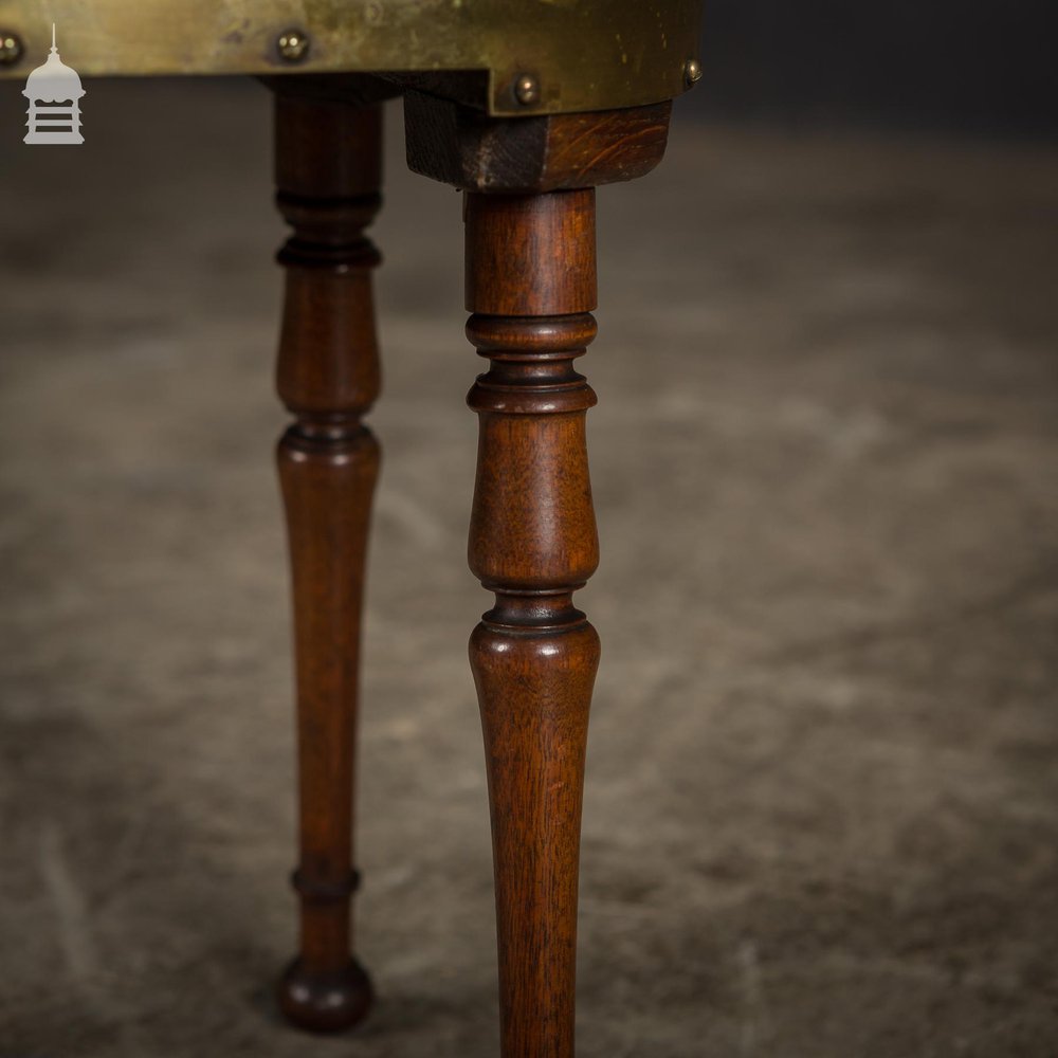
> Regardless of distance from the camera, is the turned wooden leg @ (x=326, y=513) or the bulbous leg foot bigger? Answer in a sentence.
Between the bulbous leg foot and the turned wooden leg @ (x=326, y=513), the bigger item is the turned wooden leg.
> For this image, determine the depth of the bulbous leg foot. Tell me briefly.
The bulbous leg foot sits 125 centimetres from the camera.
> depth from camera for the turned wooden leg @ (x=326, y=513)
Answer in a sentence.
Seen from the camera, the turned wooden leg @ (x=326, y=513) lies at a depth of 117 centimetres.
